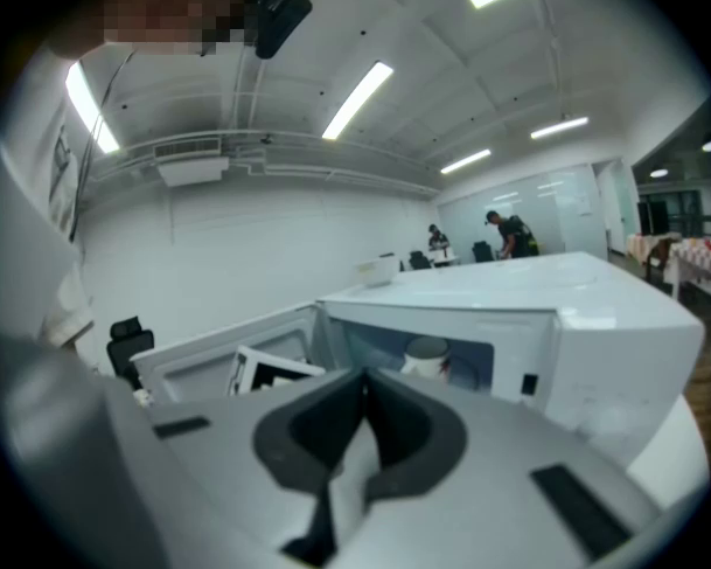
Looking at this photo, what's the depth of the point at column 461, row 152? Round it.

I'd say 368 centimetres.

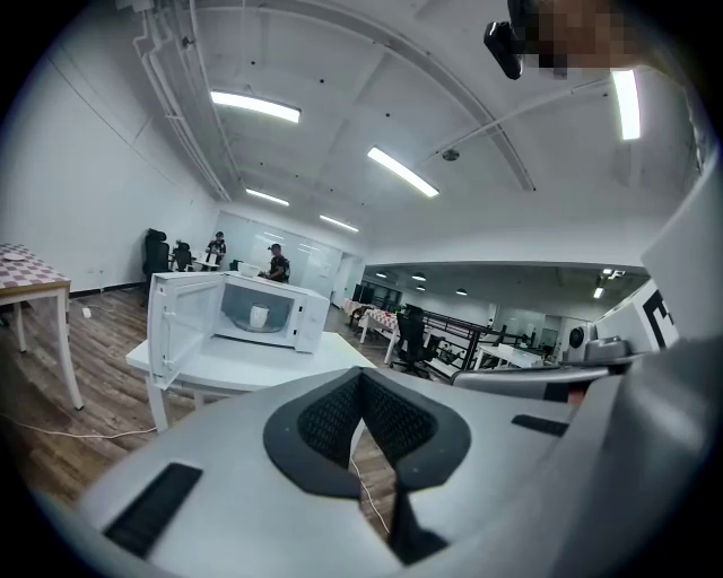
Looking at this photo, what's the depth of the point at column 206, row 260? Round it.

I'd say 304 centimetres.

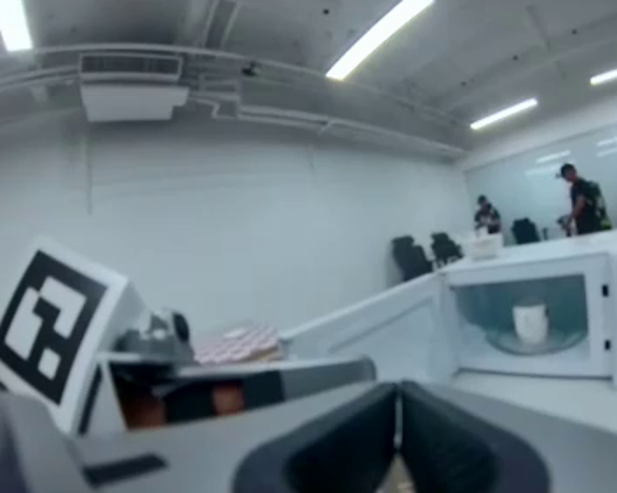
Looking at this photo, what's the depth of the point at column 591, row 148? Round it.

I'd say 270 centimetres.

